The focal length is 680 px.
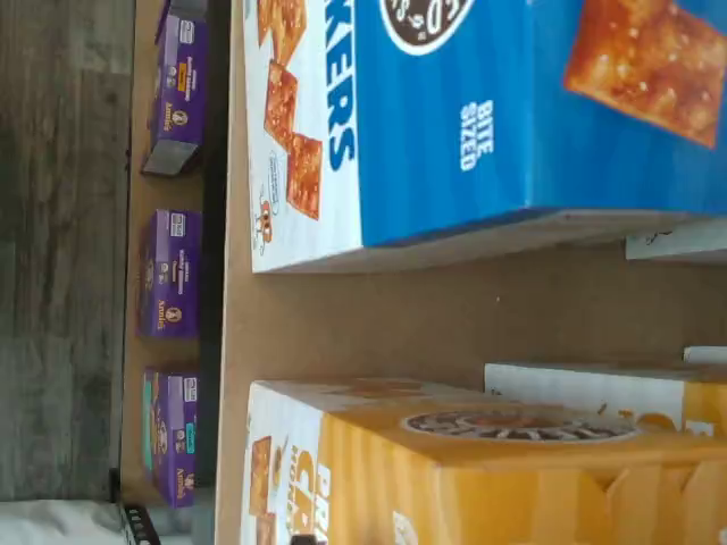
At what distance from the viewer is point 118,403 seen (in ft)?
3.182

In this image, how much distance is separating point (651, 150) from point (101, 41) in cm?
102.4

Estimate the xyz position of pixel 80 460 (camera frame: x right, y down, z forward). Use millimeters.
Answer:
(-402, 241, 946)

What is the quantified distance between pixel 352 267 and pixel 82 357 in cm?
79.0

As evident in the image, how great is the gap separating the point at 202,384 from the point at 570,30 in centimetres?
27.3

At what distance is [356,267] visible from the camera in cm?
28.1

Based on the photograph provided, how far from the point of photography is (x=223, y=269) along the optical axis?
12.89 inches

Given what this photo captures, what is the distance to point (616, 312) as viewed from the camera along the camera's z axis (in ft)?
1.318

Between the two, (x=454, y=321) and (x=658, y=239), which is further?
(x=658, y=239)

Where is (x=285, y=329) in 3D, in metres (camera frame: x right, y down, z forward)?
(-0.041, 0.021, 0.321)

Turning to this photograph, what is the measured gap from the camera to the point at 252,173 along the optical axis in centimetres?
30.9

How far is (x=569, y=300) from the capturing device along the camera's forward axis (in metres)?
0.389

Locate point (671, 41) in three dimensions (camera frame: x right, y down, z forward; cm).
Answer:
(5.6, -4.6, 13.0)

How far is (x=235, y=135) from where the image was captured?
32.0 cm

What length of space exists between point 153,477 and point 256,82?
64.5 centimetres

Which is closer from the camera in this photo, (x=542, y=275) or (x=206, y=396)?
(x=206, y=396)

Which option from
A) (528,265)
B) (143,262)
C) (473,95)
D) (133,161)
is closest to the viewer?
(473,95)

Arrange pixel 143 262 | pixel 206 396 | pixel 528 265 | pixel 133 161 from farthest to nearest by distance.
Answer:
pixel 133 161 → pixel 143 262 → pixel 528 265 → pixel 206 396

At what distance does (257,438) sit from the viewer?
0.944ft

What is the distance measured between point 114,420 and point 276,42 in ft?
2.702

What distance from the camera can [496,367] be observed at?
35.3 centimetres

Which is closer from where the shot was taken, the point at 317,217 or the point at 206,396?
the point at 317,217

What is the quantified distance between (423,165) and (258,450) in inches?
6.56
